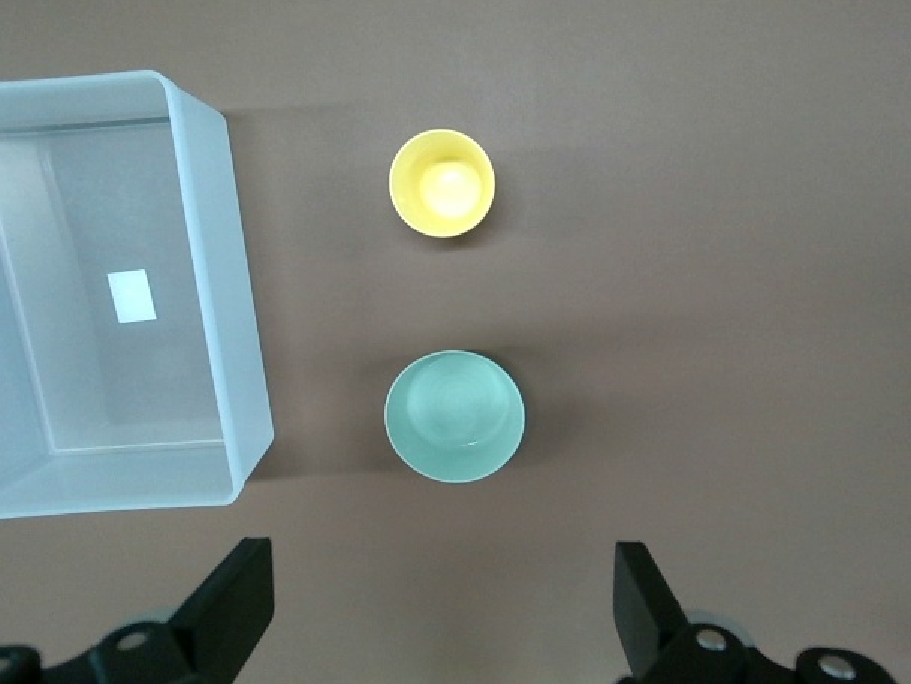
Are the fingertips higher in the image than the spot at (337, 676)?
yes
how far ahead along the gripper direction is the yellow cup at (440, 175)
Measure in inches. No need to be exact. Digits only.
13
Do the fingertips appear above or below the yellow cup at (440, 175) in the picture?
below
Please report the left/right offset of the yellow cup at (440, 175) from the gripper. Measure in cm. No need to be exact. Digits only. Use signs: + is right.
-3
